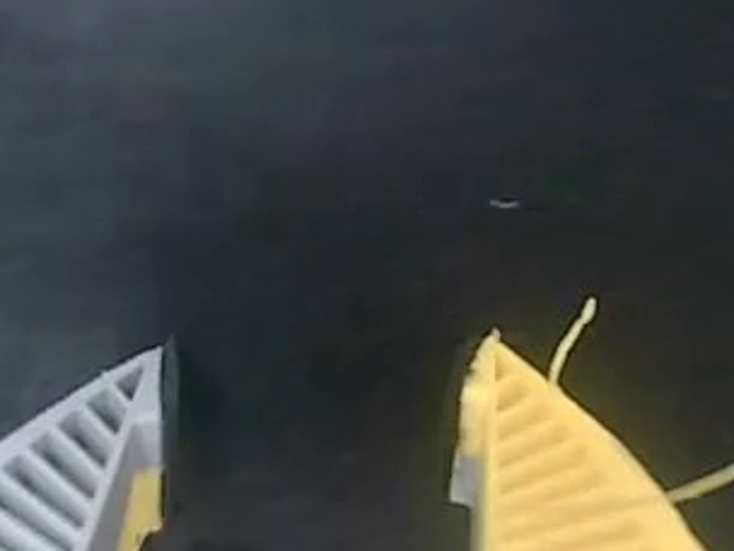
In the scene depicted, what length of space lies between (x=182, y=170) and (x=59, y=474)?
1.27 inches

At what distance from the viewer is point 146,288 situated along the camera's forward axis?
0.375 feet

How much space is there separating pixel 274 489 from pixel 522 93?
51 mm

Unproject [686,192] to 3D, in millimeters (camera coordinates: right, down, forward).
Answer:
(34, -9, 119)

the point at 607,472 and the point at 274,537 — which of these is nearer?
the point at 607,472

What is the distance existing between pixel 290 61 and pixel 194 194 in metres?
0.017

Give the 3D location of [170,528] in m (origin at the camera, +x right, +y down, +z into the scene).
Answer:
(-0.022, 0.029, 0.125)

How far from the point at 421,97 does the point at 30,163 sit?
0.132 feet

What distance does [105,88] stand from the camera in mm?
107

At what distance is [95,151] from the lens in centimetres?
10.9

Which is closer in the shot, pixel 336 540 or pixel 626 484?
pixel 626 484

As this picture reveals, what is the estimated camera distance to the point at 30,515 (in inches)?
3.79

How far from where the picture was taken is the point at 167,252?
113 mm

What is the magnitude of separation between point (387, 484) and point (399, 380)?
13mm

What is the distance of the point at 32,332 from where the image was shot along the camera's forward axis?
114mm

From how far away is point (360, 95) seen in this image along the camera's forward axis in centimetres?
11.0

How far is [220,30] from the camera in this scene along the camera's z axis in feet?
0.349

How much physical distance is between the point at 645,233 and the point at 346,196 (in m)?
0.032

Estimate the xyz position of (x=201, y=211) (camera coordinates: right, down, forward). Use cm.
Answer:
(-1.7, -0.7, 11.2)

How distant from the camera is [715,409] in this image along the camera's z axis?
0.128 m
